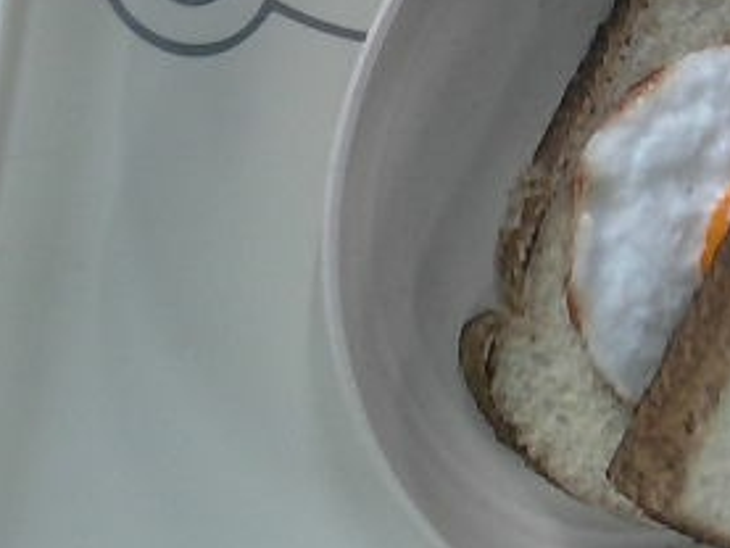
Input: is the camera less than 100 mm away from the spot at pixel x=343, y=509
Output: No
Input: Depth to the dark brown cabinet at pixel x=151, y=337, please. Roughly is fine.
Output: No dark brown cabinet visible
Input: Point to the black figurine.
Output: No black figurine visible
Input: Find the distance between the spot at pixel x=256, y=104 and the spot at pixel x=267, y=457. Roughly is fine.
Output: 76 mm
